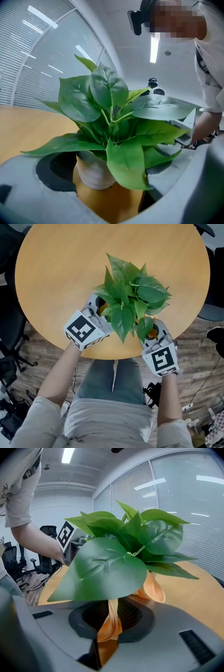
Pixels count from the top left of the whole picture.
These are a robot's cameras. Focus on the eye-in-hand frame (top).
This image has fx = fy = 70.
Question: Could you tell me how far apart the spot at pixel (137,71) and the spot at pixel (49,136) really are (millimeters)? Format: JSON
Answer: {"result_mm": 3891}

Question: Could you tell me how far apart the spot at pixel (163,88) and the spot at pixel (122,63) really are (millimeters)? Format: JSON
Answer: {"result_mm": 2330}

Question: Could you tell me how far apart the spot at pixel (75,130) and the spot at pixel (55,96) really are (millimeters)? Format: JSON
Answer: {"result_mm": 709}

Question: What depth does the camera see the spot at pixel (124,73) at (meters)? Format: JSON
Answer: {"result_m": 3.234}

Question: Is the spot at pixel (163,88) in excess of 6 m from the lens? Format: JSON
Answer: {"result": false}

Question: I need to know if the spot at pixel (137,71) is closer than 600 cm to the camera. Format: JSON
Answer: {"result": true}

